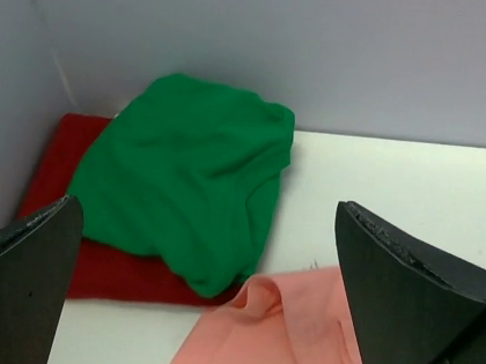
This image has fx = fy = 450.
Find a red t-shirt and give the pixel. <117, 274>
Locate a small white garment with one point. I don't see the small white garment anywhere in the frame.
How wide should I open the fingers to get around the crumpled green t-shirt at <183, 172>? Roughly 0.185 meters
